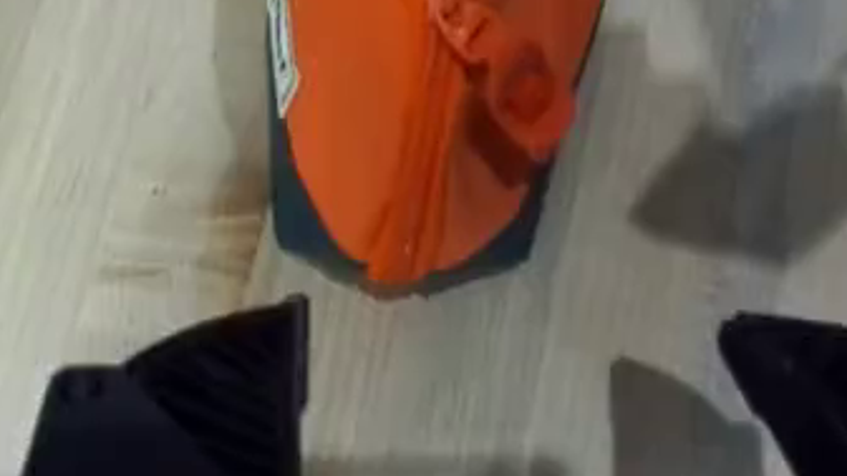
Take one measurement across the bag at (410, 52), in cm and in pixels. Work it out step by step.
True size ≈ 8.7 cm
Edges: (270, 52), (583, 52)
Apparent size = 583 - 270 = 313 px
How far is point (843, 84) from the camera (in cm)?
30.2
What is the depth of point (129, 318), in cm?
27.7
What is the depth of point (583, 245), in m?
0.29
